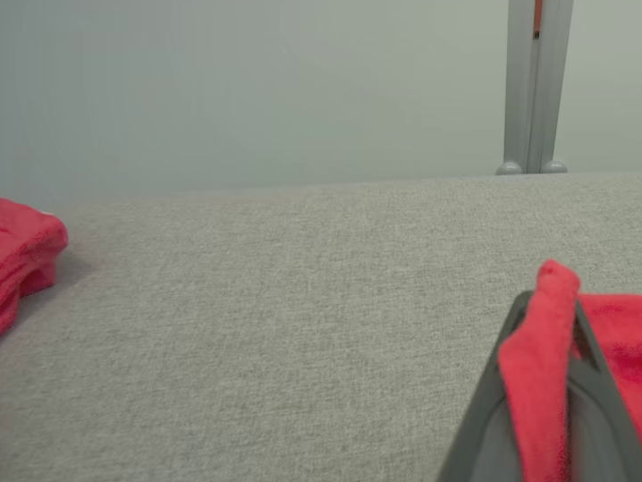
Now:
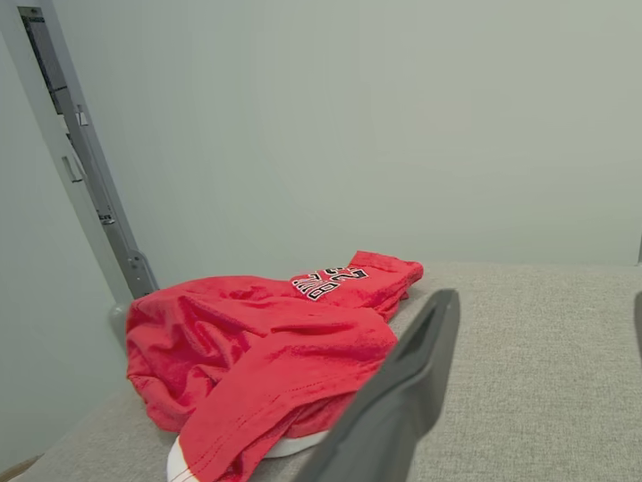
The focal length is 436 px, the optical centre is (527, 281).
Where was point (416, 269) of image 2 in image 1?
[49, 231]
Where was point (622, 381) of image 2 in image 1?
[440, 430]
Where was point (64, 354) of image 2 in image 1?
out of view
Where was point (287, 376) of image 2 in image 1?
out of view
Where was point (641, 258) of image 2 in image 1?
[507, 157]
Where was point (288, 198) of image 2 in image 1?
out of view
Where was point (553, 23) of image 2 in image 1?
out of view
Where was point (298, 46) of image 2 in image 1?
out of view
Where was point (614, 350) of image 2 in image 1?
[431, 357]
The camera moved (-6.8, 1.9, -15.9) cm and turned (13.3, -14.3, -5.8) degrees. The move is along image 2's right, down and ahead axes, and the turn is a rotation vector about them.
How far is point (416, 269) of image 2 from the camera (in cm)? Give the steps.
In image 1: (49, 231)
Lens distortion: too large to triangulate
Estimated depth ~ 40.4 cm
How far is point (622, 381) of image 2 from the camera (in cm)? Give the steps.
In image 1: (440, 430)
Lens distortion: small
Without the rotation = (440, 430) rotated by (-13.3, 14.3, 5.8) degrees = (525, 545)
Shift in y = 545 - 381 = 164 px
Pixels from centre = 545 - 281 = 264 px
Depth = (focal length * move down - pixels from centre * move ahead) / shift = (436 * 1.9 - 264 * (-15.9)) / 164 = (828.4 - (-4197.6)) / 164 = 5026 / 164 = 30.6 cm
